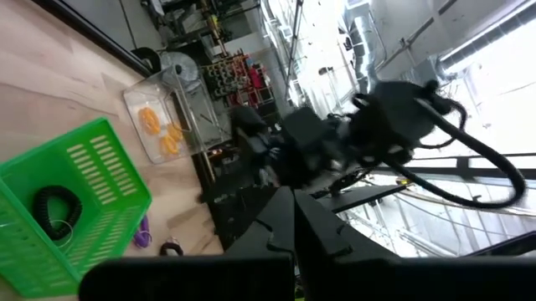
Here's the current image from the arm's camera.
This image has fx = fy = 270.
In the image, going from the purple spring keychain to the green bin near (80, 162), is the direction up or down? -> Up.
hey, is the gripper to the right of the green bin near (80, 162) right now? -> Yes.
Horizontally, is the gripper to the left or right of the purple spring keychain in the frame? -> Right.
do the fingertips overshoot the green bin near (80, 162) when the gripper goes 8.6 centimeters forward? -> No.
